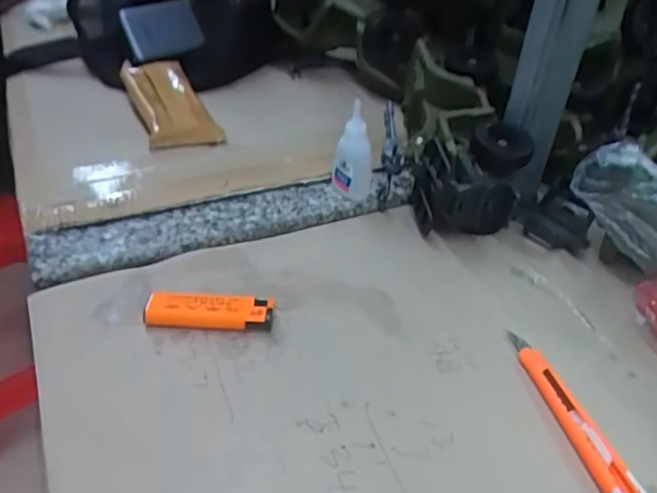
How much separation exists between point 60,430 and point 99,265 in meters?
0.13

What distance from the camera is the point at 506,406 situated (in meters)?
0.37

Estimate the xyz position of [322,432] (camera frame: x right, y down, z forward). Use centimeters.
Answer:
(-0.3, 10.3, 34.9)

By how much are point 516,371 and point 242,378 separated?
166mm

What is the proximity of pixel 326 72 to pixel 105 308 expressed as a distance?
1.219ft

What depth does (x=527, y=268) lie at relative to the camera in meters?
0.46

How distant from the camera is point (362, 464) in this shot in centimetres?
33.6

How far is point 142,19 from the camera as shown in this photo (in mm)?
619

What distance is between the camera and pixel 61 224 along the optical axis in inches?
18.19

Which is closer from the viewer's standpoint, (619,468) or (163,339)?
(619,468)

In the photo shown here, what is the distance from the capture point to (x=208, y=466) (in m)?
0.33

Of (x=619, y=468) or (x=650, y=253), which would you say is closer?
(x=619, y=468)

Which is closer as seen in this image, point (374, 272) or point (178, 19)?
point (374, 272)

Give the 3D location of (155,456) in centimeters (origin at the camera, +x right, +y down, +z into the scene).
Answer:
(-9.1, 11.1, 33.2)

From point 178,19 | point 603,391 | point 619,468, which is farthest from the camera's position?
point 178,19

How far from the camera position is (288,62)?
0.67 metres

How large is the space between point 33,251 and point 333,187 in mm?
230

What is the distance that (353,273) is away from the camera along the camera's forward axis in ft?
1.46

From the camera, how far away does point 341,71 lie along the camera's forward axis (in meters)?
0.69

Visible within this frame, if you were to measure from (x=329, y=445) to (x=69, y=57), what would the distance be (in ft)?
1.67

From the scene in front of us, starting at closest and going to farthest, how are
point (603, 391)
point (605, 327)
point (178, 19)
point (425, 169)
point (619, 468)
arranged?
point (619, 468)
point (603, 391)
point (605, 327)
point (425, 169)
point (178, 19)

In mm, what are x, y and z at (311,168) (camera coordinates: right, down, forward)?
(-14, -65, 524)

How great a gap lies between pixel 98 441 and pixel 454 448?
19.5cm
